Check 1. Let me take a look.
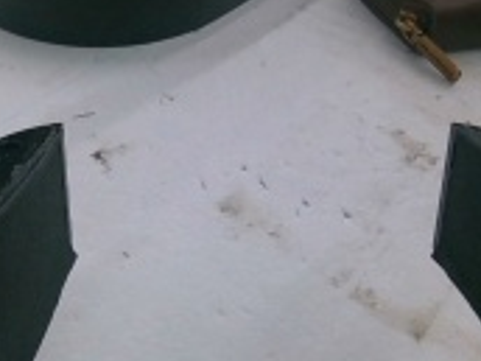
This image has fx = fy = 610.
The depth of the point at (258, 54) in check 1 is 26.6 centimeters.
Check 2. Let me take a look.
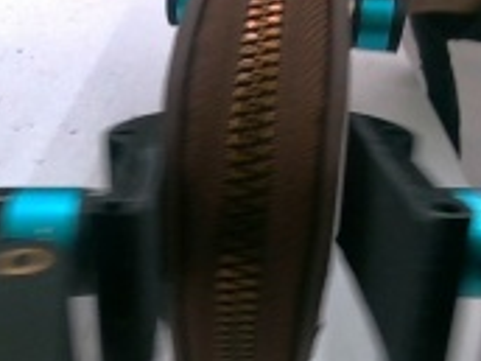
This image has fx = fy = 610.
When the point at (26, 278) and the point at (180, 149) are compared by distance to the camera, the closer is the point at (26, 278).
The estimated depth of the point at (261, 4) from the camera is 9.2 centimeters.
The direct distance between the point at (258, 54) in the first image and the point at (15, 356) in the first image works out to 20.4 centimeters.
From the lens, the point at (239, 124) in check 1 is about 23.4 centimeters away.
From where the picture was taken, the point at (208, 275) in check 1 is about 18.8 centimeters away.
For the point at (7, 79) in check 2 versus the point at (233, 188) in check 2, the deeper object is the point at (7, 79) in check 2.
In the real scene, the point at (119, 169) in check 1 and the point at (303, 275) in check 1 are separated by 7.4 centimeters, point to point.
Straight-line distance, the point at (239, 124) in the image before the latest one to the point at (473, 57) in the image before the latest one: 12.0 centimeters.
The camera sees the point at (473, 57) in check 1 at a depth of 27.9 centimeters.
